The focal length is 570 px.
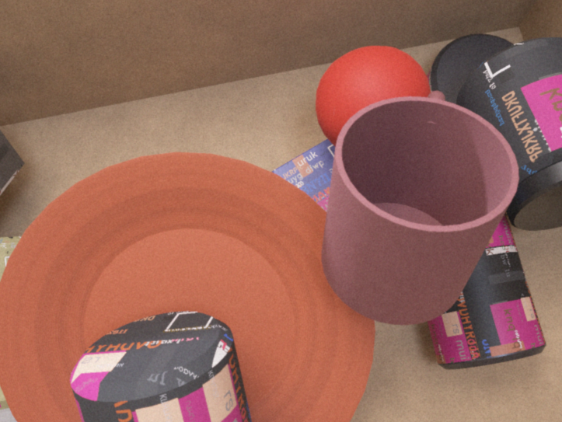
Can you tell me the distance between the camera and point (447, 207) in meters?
0.341

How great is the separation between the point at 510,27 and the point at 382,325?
0.286 m

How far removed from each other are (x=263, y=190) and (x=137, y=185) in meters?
0.078

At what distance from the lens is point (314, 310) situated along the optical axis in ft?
1.266

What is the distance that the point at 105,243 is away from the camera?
0.368 meters

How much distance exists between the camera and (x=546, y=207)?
1.195 feet

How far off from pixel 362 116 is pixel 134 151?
0.260 metres

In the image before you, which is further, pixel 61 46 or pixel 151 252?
pixel 61 46

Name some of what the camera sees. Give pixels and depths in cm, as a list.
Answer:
- mug (414, 184): 34.5 cm
- plate (182, 261): 37.8 cm

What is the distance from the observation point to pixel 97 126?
1.623ft

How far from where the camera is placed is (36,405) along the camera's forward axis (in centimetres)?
37.1

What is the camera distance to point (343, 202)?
0.269 m

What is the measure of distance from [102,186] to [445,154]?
0.203 metres

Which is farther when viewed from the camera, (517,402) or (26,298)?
(517,402)

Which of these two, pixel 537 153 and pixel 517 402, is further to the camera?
pixel 517 402

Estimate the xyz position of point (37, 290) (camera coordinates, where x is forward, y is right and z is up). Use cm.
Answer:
(36.1, -15.4, -5.0)

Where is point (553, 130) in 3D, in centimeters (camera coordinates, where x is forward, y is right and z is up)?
(34.3, 16.3, 4.8)

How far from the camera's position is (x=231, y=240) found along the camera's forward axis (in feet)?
1.240
